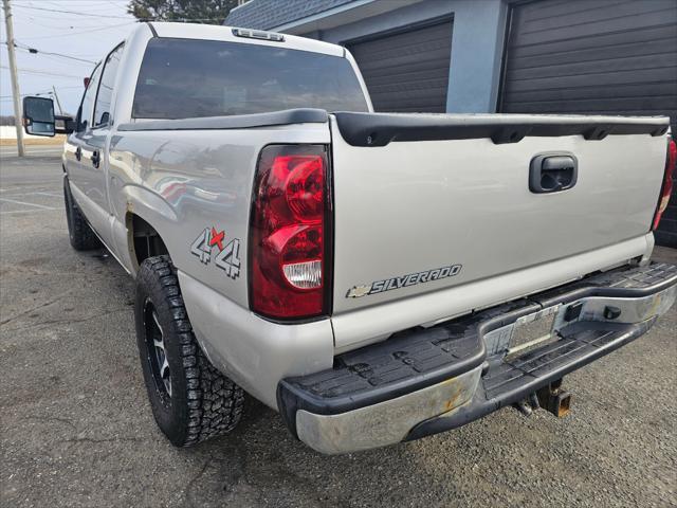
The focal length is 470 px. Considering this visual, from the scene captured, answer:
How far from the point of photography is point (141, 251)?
268cm

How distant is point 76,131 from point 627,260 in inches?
178

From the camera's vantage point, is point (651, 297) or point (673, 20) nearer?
point (651, 297)

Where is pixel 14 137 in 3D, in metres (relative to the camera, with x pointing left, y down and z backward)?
(29.38, -10.59, -42.56)

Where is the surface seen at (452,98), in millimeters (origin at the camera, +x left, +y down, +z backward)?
(-1757, -2395, -7258)

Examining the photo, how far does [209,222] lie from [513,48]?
6.40 m

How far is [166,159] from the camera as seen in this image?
6.16 ft

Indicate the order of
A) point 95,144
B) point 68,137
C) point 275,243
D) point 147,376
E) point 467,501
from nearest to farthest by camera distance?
point 275,243, point 467,501, point 147,376, point 95,144, point 68,137

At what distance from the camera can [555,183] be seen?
1.81m

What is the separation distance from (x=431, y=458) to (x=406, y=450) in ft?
0.37

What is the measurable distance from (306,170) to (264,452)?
1.37 m

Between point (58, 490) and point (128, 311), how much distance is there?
1.89 meters

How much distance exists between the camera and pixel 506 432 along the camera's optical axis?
2.23 meters

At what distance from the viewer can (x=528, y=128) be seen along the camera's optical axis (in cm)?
164

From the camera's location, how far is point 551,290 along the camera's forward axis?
2037 millimetres

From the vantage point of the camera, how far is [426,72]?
7805mm

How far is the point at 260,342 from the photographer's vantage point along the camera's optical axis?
1379mm

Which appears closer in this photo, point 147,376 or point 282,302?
point 282,302

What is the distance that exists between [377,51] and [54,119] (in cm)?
600

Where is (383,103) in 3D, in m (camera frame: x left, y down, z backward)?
(-0.85, -2.85, -8.87)

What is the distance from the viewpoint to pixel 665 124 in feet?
7.14

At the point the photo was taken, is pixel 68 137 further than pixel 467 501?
Yes

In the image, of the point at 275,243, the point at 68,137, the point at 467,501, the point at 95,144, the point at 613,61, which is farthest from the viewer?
the point at 613,61
